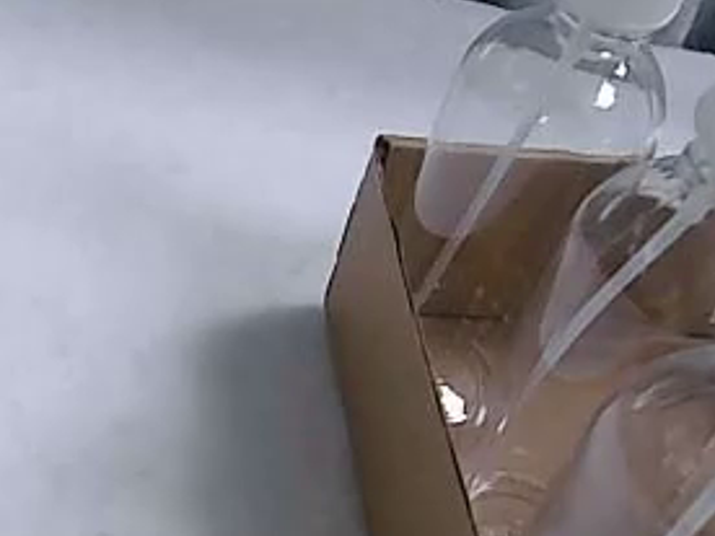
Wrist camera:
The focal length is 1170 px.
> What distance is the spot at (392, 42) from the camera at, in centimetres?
41.0 cm
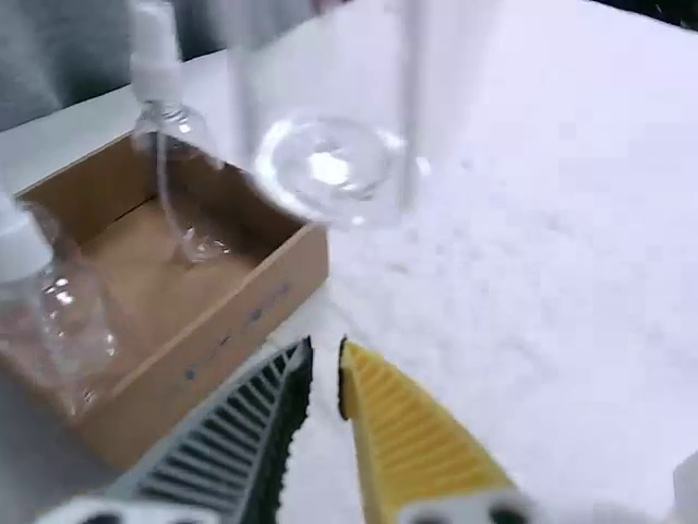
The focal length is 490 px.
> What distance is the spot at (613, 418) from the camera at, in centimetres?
24.2 cm
